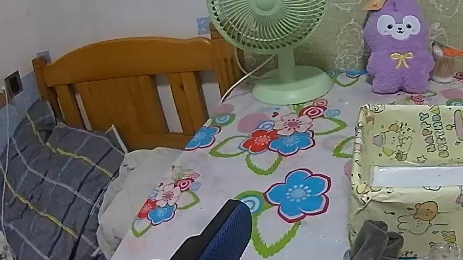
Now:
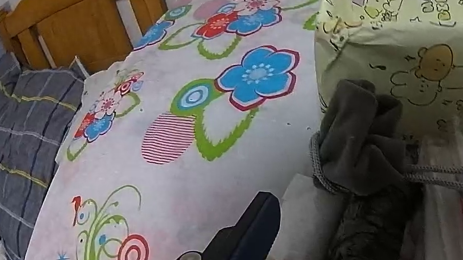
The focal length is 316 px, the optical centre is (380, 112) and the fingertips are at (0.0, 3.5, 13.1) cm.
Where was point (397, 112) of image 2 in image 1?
[400, 241]
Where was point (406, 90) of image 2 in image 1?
[407, 225]
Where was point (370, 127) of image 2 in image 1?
[383, 252]
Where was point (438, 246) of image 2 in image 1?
out of view
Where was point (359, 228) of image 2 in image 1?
out of view
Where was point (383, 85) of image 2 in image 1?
[393, 223]
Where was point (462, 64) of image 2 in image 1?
[444, 211]
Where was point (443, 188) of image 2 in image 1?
out of view
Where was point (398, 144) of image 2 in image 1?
out of view
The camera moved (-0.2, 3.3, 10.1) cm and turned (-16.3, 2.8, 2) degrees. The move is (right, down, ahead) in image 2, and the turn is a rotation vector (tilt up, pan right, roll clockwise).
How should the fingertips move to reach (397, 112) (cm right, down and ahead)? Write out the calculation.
Match in image 1: (400, 241)
Lens distortion: too large to triangulate
Depth ≈ 15.3 cm
Right of the camera = (x − centre x) × depth / focal length = (397 − 380) × 15.3 / 316 = 0.8 cm
Down from the camera = (y − centre y) × depth / focal length = (112 − 112) × 15.3 / 316 = 0.0 cm
Offset = (right, down, depth) − fingertips = (0.8, 0.0, 15.3) − (0.0, 3.5, 13.1) = (0.8, -3.5, 2.2) cm
If I closed now, would that point be between the fingertips? no
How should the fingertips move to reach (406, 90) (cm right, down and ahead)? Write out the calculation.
Match in image 1: (407, 225)
Lens distortion: too large to triangulate
Depth ≈ 17.9 cm
Right of the camera = (x − centre x) × depth / focal length = (406 − 380) × 17.9 / 316 = 1.5 cm
Down from the camera = (y − centre y) × depth / focal length = (90 − 112) × 17.9 / 316 = -1.2 cm
Offset = (right, down, depth) − fingertips = (1.5, -1.2, 17.9) − (0.0, 3.5, 13.1) = (1.5, -4.7, 4.8) cm
If I closed now, would that point be between the fingertips? no
